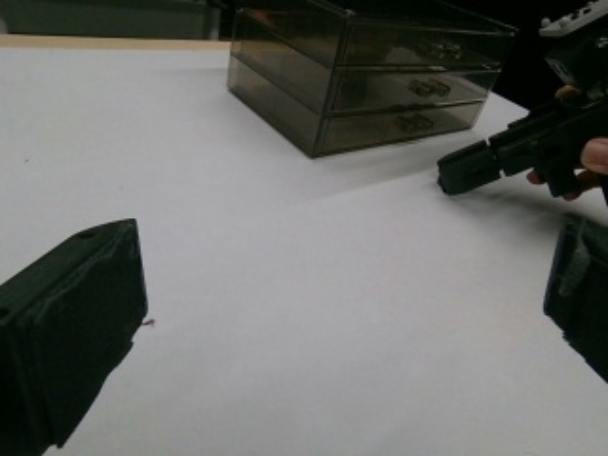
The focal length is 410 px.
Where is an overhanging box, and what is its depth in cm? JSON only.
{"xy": [363, 73], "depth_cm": 29.6}
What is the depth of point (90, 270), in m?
0.069
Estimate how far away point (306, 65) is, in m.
0.298
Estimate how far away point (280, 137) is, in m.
0.335
